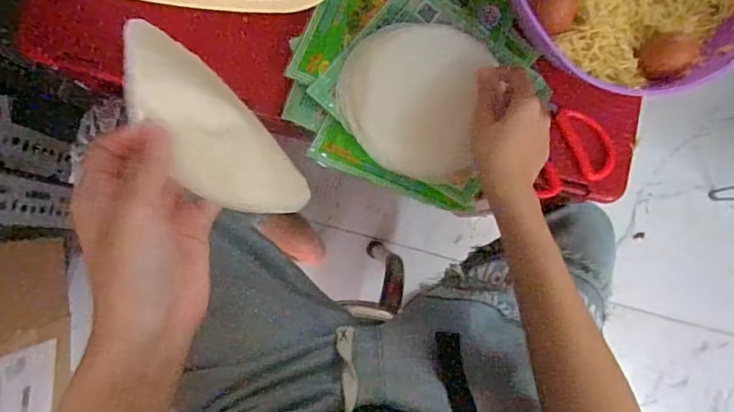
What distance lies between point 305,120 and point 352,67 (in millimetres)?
70

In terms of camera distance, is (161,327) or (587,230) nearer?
(161,327)

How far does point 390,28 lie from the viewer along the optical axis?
1.593 ft

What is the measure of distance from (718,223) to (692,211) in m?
0.054

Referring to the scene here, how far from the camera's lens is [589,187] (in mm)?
510

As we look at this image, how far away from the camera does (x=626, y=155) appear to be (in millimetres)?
519

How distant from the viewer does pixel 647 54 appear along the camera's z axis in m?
0.466

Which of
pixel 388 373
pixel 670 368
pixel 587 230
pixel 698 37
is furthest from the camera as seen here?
pixel 670 368

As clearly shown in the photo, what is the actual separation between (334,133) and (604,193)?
296 mm

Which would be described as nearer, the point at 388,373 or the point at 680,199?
the point at 388,373

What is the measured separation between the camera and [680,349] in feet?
3.355

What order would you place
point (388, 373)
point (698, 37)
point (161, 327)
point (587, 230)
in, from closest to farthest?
point (161, 327) < point (388, 373) < point (698, 37) < point (587, 230)

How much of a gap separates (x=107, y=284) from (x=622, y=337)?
43.26 inches

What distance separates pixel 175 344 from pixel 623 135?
0.475 metres

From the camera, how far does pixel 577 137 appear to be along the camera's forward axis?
51.0 cm

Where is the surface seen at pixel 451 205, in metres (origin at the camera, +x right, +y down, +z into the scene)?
(0.082, 0.000, 0.470)

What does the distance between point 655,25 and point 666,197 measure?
0.742m

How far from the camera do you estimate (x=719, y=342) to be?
1011 millimetres

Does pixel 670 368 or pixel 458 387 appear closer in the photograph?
pixel 458 387

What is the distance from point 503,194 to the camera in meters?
0.400

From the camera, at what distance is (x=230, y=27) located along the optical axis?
635 millimetres

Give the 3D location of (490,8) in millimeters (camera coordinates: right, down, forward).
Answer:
(128, -205, 502)

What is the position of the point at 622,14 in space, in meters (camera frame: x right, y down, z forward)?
(0.249, -0.186, 0.465)
